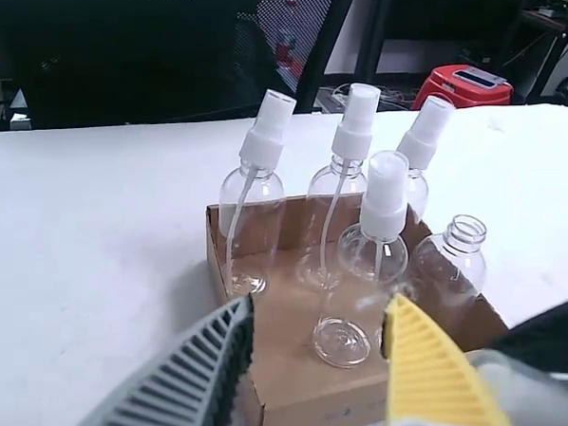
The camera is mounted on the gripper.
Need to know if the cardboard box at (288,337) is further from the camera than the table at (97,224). Nope.
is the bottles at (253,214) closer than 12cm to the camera Nope.
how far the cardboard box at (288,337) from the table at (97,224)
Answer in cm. approx 19.6cm
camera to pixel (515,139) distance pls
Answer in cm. The camera is 59.4cm from pixel (515,139).
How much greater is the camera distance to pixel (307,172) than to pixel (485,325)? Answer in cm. Around 20.5cm, I think.
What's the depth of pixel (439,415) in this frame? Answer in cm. Its depth is about 8.6cm.
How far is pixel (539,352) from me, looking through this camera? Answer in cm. Close to 9.8cm.
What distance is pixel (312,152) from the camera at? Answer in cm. About 50.8cm from the camera.
